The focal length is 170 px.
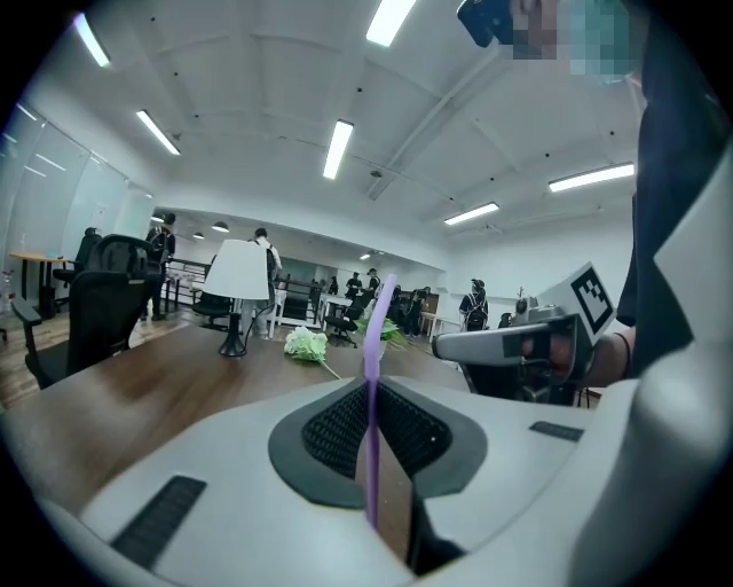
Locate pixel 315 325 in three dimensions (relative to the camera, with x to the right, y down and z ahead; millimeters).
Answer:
(-1188, 732, 3707)

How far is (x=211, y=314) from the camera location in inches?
70.59

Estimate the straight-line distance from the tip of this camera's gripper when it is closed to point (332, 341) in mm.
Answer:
3061

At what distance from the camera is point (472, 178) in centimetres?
259.5

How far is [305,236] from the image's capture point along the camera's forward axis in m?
4.564

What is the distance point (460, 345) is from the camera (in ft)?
0.456

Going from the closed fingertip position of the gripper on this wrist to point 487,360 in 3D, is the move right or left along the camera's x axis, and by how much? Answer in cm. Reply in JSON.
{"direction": "right", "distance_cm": 9.3}

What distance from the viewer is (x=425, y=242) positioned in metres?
4.486

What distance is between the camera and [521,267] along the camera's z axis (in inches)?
116.90

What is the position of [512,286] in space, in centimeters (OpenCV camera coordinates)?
(311.6, -13.1, 313.4)

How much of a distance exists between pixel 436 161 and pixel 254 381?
3.593m

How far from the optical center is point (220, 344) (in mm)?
503

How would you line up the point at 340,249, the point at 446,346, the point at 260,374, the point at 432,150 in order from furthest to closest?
the point at 340,249 > the point at 432,150 > the point at 260,374 > the point at 446,346

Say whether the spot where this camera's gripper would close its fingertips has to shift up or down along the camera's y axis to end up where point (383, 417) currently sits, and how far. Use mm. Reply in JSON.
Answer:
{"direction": "down", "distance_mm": 28}

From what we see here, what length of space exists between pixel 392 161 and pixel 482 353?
345.3cm

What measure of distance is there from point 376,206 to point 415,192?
989mm

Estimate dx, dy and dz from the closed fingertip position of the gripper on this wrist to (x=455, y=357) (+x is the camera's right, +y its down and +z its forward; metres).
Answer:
(0.069, 0.005, 0.031)

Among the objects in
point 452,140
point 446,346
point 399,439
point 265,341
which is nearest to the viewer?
point 399,439

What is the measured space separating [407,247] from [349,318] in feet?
8.040

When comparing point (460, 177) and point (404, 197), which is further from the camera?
point (404, 197)

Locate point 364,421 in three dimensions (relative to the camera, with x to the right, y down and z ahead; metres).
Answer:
(-0.003, 0.082, 0.095)

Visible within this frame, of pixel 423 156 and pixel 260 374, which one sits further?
pixel 423 156

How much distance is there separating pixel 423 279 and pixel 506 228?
2.765 metres

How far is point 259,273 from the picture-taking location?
51.0cm

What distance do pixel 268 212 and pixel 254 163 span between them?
1268mm

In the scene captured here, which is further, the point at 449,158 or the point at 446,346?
the point at 449,158

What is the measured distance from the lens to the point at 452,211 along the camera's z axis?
3636 millimetres
